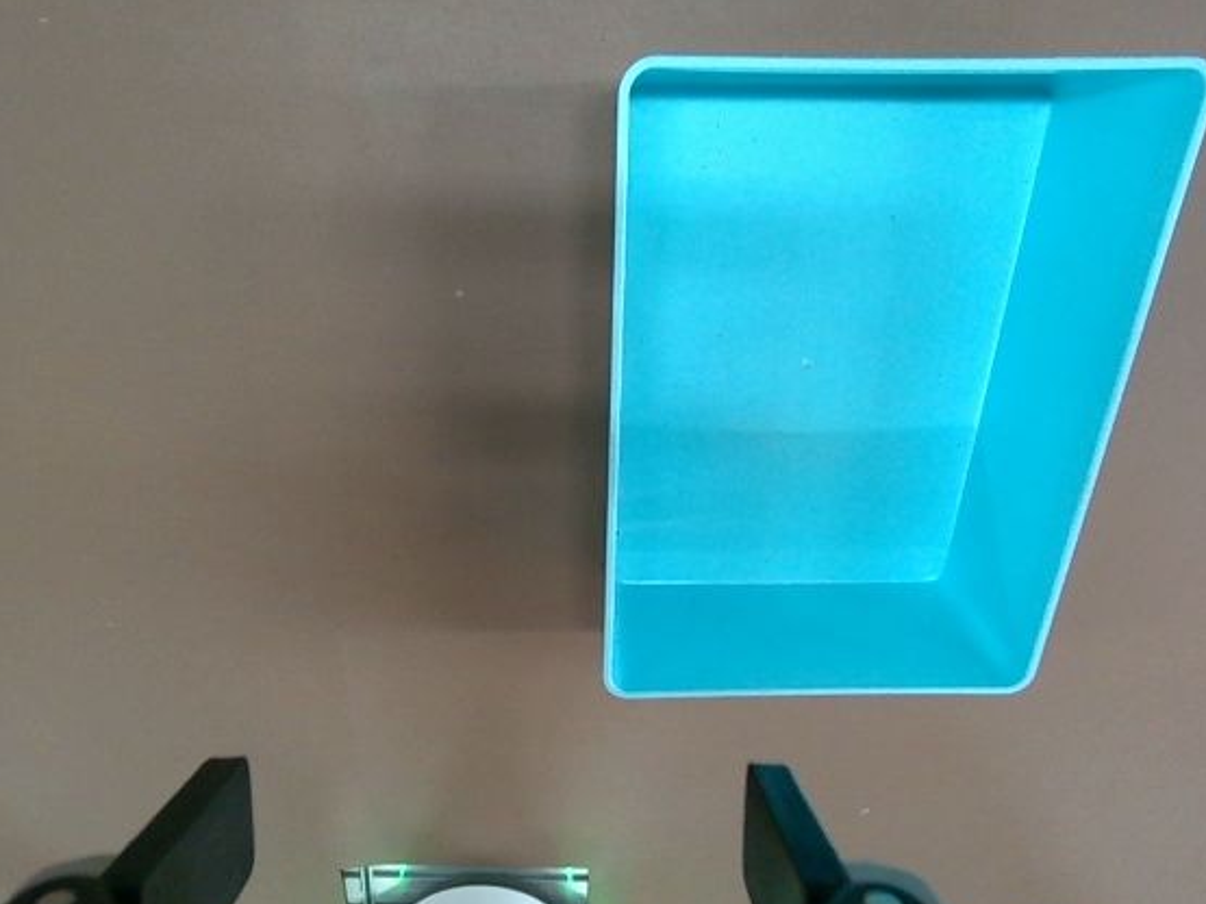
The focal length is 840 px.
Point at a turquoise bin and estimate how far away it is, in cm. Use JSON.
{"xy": [887, 264], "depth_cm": 46.3}
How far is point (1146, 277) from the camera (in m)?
0.369
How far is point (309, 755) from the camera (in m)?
0.614
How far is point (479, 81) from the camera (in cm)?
42.2
